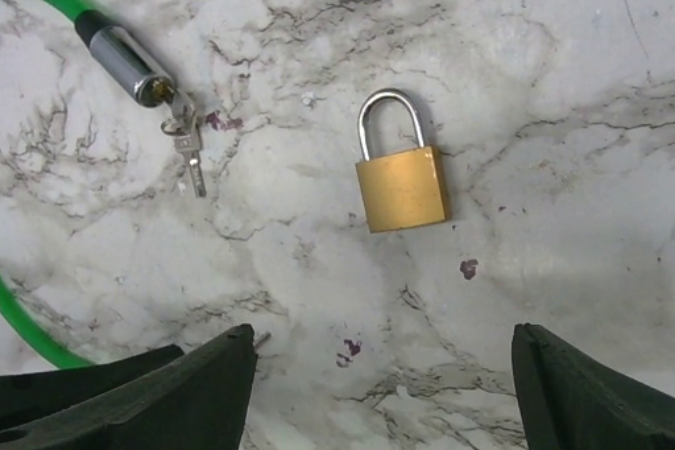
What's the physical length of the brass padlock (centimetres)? 5.7
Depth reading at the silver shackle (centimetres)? 20.9
